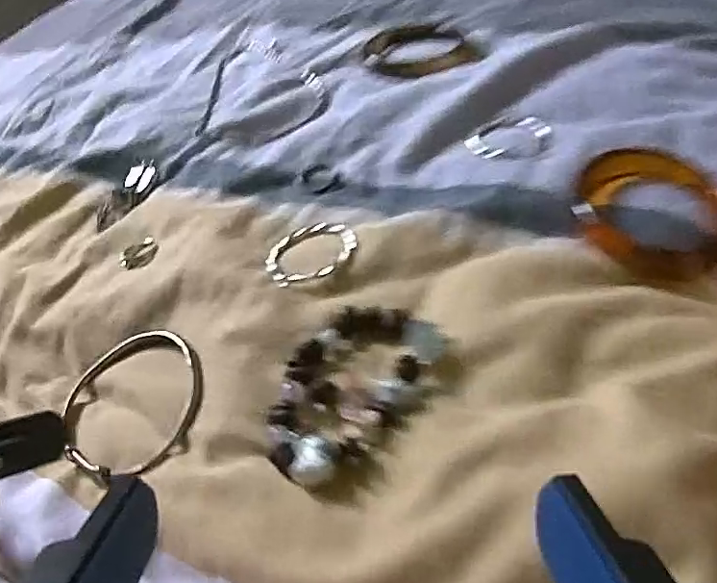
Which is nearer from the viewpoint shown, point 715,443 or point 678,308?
point 715,443

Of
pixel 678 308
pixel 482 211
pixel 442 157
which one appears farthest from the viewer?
pixel 442 157

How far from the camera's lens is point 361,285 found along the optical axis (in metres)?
0.242

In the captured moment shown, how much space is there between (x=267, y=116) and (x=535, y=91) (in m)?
0.161

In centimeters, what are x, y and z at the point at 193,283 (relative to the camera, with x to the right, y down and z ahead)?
(-7.3, -0.4, 25.4)

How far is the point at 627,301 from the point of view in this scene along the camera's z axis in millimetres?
204

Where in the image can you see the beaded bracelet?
[357,397]

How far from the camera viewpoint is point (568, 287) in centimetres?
21.8

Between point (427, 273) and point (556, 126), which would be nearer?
point (427, 273)

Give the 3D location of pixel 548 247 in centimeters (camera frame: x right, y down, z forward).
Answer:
(7.8, -1.8, 23.4)

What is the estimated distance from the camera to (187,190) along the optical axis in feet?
1.038

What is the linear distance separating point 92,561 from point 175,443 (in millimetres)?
125

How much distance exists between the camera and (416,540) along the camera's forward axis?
0.513ft

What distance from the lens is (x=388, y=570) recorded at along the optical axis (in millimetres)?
153

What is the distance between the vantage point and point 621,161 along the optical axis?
25.1 cm

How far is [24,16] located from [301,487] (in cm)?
153.2

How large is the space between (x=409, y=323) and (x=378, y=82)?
19.9cm

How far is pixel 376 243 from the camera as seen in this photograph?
10.04 inches
